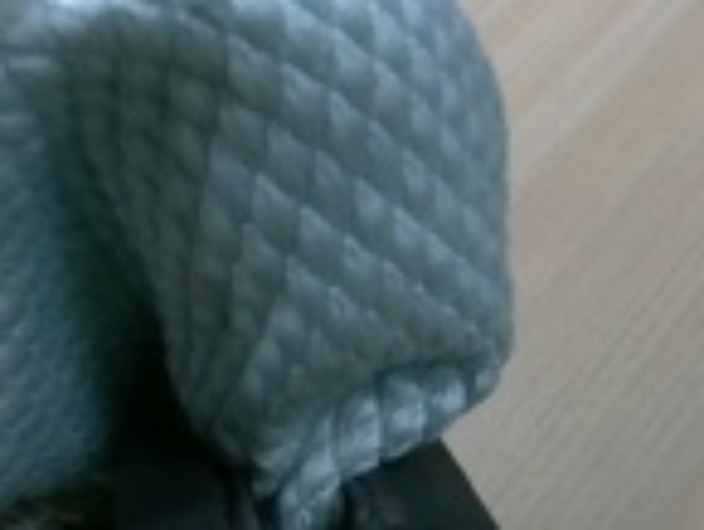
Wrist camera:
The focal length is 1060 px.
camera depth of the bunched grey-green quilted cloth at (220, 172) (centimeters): 8.0
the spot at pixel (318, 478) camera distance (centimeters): 8.8
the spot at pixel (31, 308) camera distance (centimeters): 8.6
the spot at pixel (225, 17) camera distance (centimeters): 7.7
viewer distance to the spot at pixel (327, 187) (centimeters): 8.1
